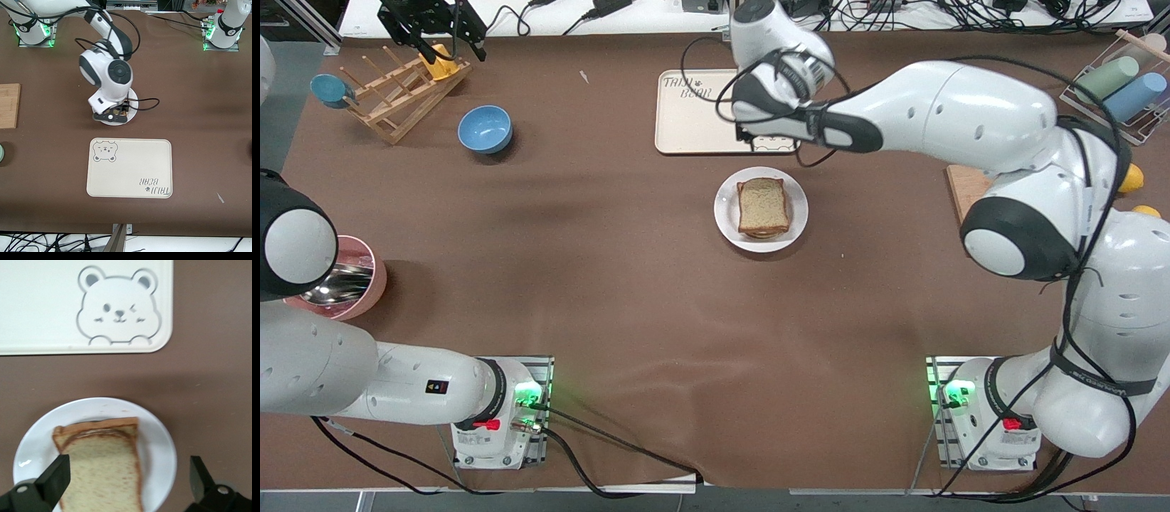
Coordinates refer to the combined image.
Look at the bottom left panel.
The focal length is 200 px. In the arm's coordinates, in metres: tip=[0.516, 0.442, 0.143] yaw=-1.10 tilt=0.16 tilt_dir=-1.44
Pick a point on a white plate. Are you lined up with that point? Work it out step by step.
White plate: pixel (157, 441)
Where the gripper would land: (122, 414)
Gap right in the picture: about 0.050 m
Gap up in the picture: about -0.045 m
Picture right, in the arm's axes = (cos(yaw), sin(yaw)) = (cos(-1.10), sin(-1.10)) = (0.454, -0.891)
Picture up, in the arm's axes = (-sin(yaw), cos(yaw)) = (0.891, 0.454)
Move = gap right * picture right + gap up * picture up = 0.050 * (0.454, -0.891) + (-0.045) * (0.891, 0.454) = (-0.017, -0.065) m
New position = tip + move = (0.516, 0.442) + (-0.017, -0.065) = (0.499, 0.377) m
Distance to move = sqrt((-0.017)^2 + (-0.065)^2) = 0.067 m
Lined up (within 0.02 m)? 0.067 >= 0.02, so no
